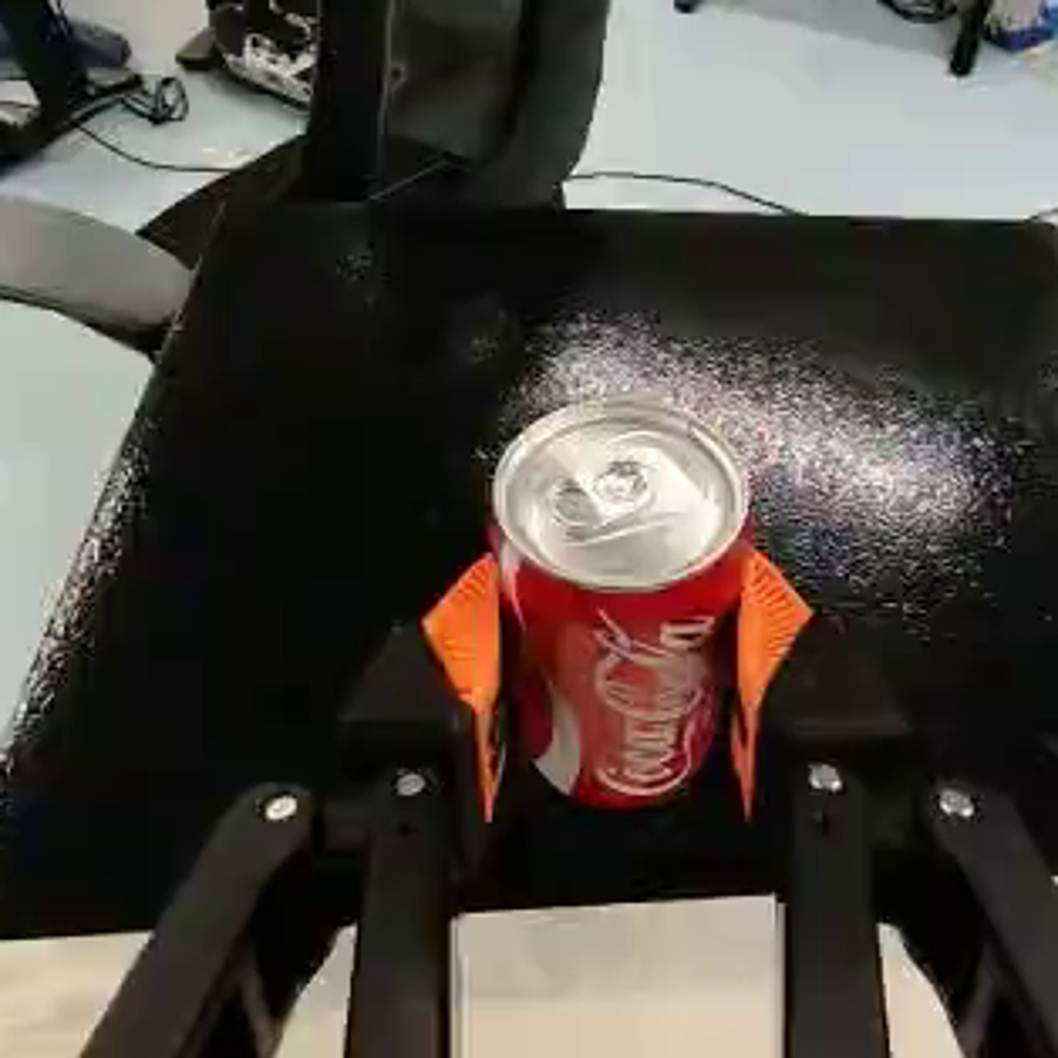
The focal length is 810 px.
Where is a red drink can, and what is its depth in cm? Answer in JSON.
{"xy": [621, 500], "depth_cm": 17.7}
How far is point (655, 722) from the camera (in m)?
0.195
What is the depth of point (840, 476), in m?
0.338
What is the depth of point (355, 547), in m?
0.304
